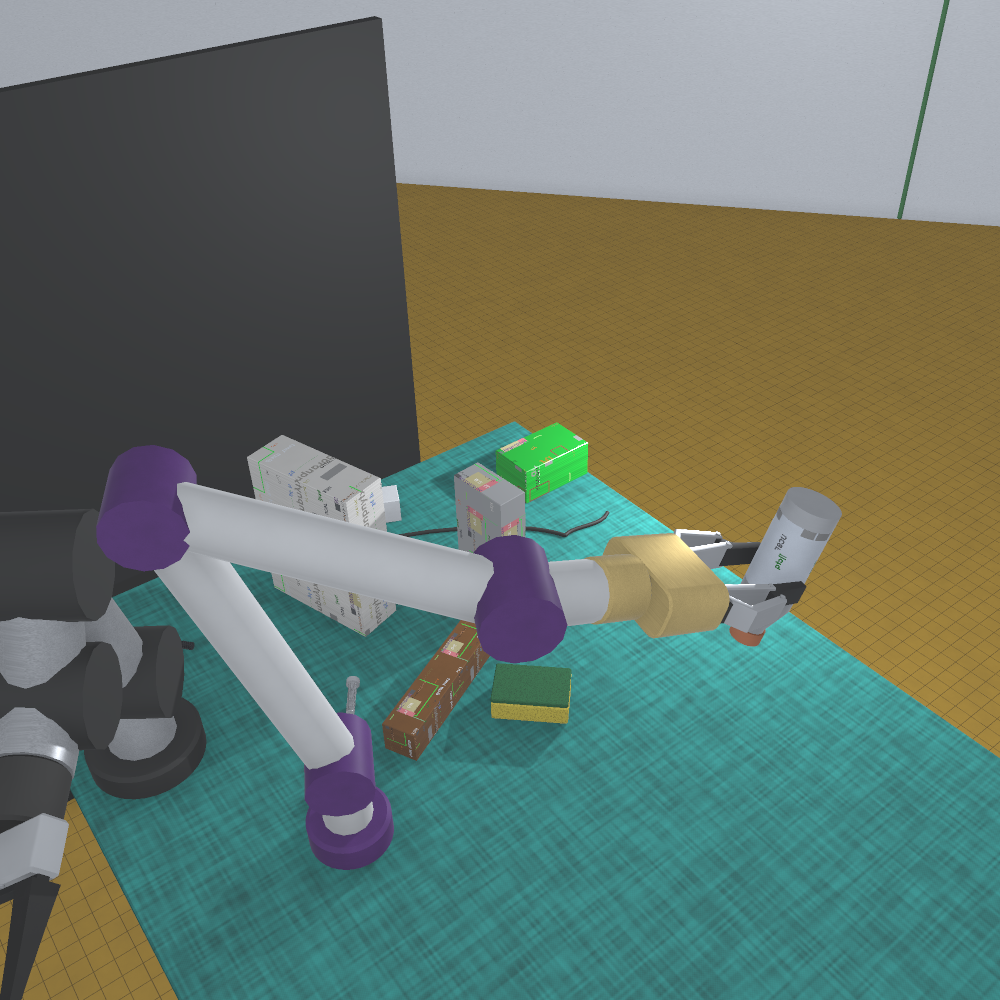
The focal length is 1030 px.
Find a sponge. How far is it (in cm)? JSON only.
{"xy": [531, 693], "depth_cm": 114.8}
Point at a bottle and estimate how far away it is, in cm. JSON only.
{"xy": [790, 547], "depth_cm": 88.1}
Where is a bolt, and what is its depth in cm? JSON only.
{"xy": [351, 695], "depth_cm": 118.0}
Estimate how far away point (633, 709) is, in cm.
116.9
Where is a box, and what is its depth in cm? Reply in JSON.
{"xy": [434, 692], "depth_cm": 114.1}
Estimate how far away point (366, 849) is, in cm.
100.0
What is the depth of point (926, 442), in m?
2.72
